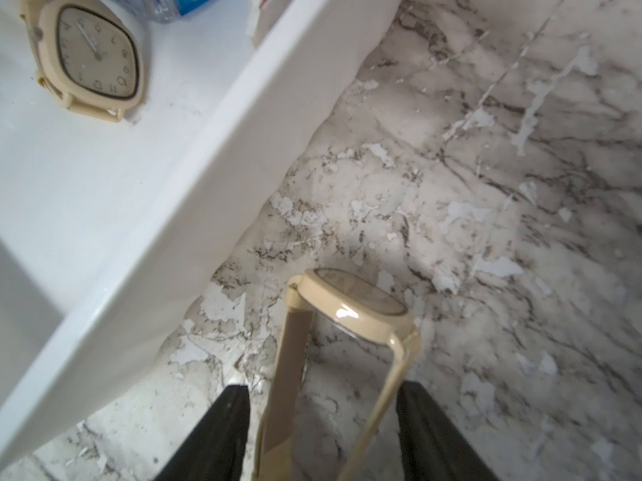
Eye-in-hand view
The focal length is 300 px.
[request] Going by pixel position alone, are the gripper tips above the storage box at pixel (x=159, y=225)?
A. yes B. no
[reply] B.
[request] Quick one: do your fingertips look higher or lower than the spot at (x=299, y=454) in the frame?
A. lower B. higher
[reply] B.
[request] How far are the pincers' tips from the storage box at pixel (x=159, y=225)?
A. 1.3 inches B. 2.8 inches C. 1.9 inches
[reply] B.
